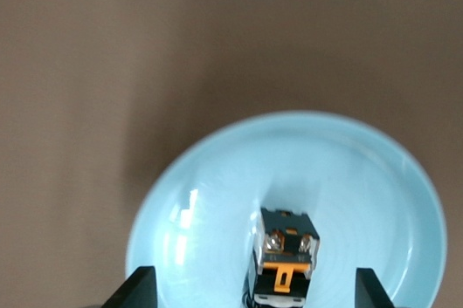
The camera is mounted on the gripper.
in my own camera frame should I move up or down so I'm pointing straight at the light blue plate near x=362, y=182 In this camera frame, the fingers aim at the light blue plate near x=362, y=182 once they move up.
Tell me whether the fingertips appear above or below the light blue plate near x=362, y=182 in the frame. In the frame, the fingertips are below the light blue plate near x=362, y=182.
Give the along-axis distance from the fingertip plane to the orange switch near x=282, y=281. Along the gripper's pointing direction, the orange switch near x=282, y=281 lies ahead of the fingertips by 7 mm.
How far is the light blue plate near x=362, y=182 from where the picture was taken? From the lens, the light blue plate near x=362, y=182 is about 195 mm away.
